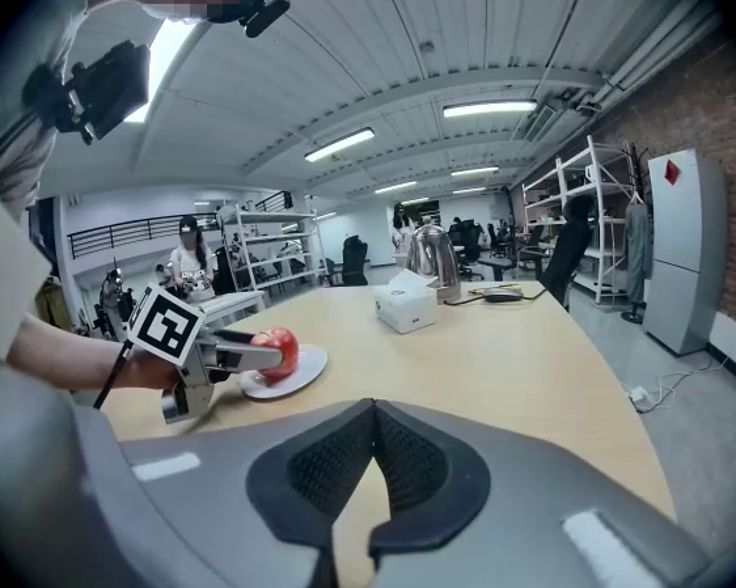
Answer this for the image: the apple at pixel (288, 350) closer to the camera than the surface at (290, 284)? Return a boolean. true
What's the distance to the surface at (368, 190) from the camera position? The surface at (368, 190) sits about 16.7ft away.
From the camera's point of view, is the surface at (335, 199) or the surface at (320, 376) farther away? The surface at (335, 199) is the farther one.
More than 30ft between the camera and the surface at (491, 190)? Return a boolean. false
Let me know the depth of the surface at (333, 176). It's 14.1ft away.
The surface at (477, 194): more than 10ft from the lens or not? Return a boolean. true
